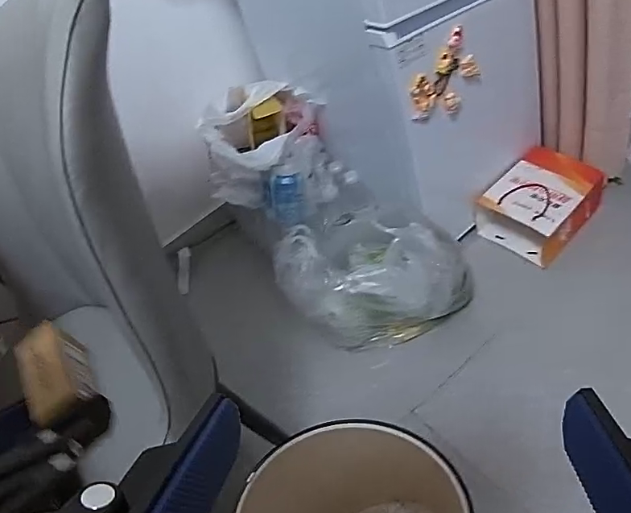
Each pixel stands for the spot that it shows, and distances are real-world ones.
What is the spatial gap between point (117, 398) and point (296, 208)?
0.570 m

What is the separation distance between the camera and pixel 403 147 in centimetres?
92.7

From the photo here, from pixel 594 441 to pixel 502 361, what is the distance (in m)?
0.898

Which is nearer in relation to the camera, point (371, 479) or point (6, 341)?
point (371, 479)

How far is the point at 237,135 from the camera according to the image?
1.154 meters

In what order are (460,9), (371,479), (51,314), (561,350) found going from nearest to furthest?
(371,479) → (51,314) → (460,9) → (561,350)

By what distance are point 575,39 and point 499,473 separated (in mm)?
910

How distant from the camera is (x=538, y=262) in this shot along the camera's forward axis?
103.6 cm

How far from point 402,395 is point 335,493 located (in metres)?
0.392

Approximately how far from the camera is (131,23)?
101.8 cm

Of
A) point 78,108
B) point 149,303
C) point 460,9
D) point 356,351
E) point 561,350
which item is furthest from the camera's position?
point 356,351

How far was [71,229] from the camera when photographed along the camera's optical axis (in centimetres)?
39.4

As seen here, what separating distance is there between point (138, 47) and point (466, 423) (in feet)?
3.588

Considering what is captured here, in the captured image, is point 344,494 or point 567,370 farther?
point 567,370

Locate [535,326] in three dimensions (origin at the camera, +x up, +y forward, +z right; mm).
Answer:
(-146, 939, 449)

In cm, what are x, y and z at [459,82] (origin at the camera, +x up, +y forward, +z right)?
(34.4, 89.8, 27.4)

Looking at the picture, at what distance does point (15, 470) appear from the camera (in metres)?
0.123

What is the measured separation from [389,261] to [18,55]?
0.702 metres

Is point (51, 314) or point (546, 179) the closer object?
point (51, 314)

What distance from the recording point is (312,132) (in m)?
1.123

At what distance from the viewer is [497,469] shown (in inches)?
30.36

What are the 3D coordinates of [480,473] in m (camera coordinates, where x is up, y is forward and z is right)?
(-0.385, 0.779, 0.280)

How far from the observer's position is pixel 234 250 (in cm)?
137.6
